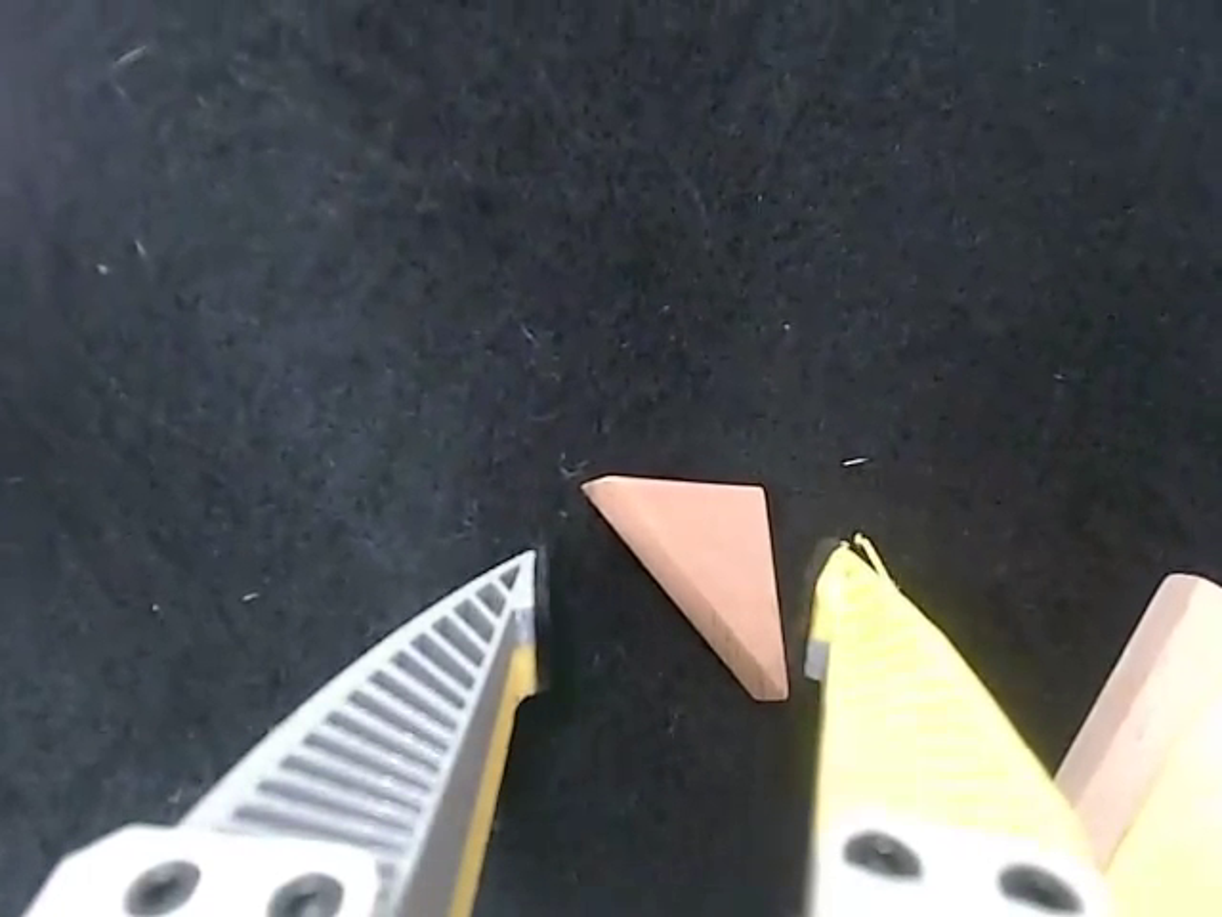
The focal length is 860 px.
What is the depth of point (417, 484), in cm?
16.4
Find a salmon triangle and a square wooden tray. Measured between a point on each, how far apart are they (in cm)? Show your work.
Salmon triangle: pixel (695, 575), depth ~ 16.1 cm
Square wooden tray: pixel (1146, 707), depth ~ 15.4 cm
Gap across the image ~ 8.3 cm
Depth gap = 16.1 - 15.4 = 0.7 cm
Distance = sqrt(gap across the image**2 + depth gap**2) = sqrt(8.3**2 + 0.7**2) = 8.3 cm
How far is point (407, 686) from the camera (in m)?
0.105
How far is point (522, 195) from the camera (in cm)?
16.8
